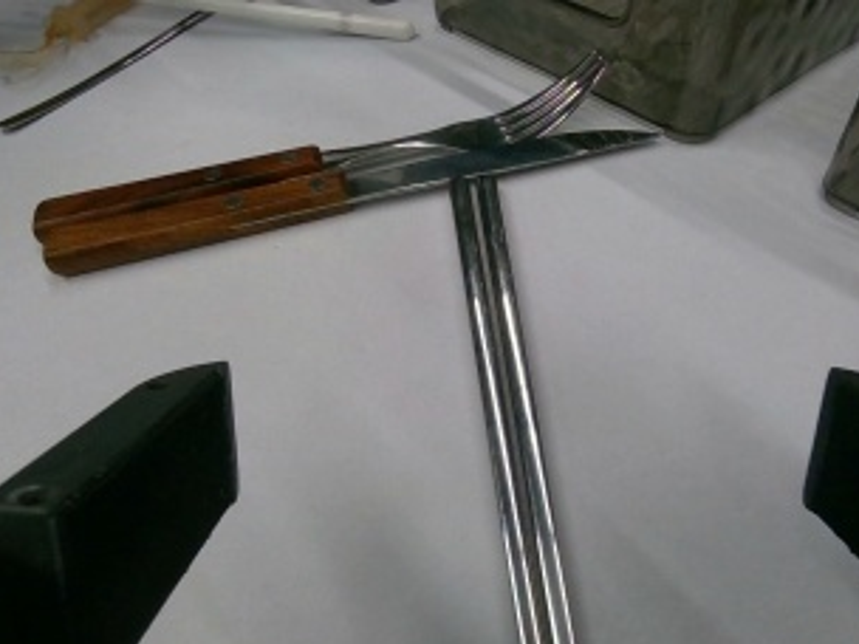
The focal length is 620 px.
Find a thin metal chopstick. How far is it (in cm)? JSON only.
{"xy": [526, 515], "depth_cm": 13.2}
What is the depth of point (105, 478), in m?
0.06
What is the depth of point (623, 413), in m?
0.15
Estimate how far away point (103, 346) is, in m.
0.18
